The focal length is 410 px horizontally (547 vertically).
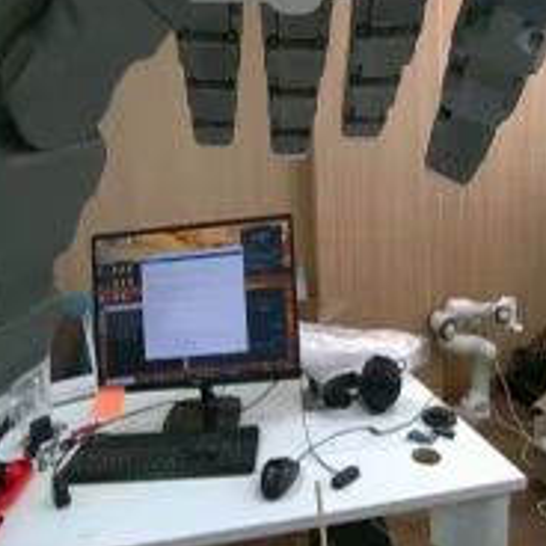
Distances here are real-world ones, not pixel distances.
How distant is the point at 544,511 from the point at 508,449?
482 millimetres

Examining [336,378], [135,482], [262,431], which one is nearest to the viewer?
[135,482]

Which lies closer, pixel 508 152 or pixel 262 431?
pixel 262 431

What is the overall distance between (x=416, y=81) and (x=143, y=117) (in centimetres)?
166.4

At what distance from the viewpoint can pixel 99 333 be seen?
1061 mm

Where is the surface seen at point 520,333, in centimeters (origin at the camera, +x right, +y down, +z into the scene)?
(168.7, 31.3, 274.7)

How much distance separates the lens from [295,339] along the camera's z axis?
1040 millimetres

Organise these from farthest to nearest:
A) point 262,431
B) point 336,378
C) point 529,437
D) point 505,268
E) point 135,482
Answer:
point 505,268 > point 529,437 > point 336,378 > point 262,431 > point 135,482

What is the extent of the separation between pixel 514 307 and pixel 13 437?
2.644 metres

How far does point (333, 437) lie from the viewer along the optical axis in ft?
3.077

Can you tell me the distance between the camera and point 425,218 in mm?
2537

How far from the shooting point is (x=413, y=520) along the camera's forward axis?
1.848 m

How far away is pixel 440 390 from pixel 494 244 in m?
0.801

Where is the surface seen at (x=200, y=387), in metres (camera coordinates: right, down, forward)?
(-0.195, 0.232, 1.085)

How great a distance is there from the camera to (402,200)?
2.500 metres

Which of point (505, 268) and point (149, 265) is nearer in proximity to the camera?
point (149, 265)

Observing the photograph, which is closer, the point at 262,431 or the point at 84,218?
the point at 262,431

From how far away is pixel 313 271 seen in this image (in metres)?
2.571

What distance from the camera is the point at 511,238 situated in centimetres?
267.7

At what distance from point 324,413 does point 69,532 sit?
0.605 metres

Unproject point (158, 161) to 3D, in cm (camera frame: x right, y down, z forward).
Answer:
(-70.7, -51.8, 252.9)

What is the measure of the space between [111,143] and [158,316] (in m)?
1.738

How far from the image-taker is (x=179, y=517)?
735 mm
